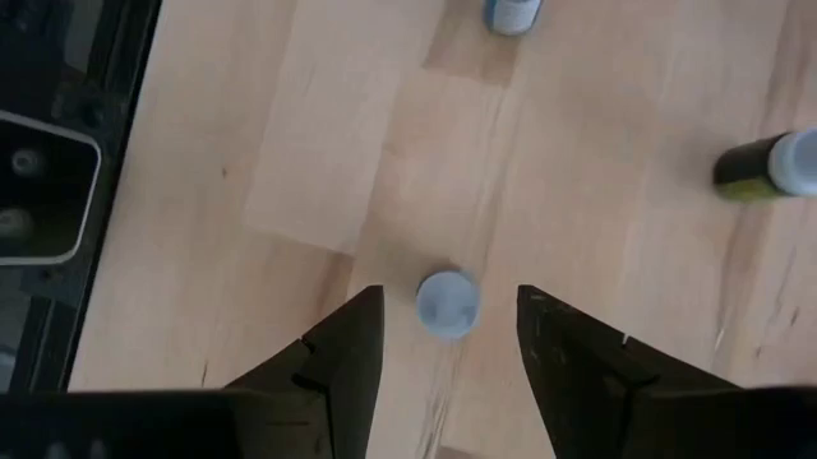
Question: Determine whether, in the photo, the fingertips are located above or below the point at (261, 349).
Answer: The fingertips appear above the point at (261, 349) in the photo.

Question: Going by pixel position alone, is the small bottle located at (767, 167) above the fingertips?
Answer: Yes.

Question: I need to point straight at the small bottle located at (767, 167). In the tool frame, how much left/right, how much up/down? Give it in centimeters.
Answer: It's 8.8 centimeters to the right and 3.2 centimeters up.

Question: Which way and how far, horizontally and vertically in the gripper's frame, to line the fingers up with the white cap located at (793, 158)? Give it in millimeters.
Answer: The sideways and vertical offset from the gripper's axis to the white cap located at (793, 158) is 89 millimeters to the right and 36 millimeters up.

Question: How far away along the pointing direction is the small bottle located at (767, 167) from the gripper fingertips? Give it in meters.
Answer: 0.018 meters.

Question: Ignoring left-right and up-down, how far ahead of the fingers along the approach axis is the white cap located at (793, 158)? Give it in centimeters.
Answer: About 1.2 centimeters, forward only.

